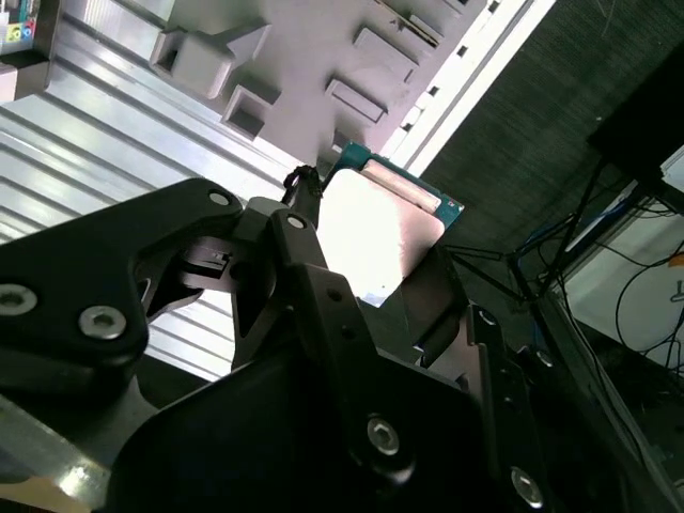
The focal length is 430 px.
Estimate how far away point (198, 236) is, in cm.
9.7
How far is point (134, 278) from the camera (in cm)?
7.4
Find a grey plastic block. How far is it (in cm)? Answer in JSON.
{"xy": [364, 107], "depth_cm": 38.0}
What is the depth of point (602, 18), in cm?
105.1
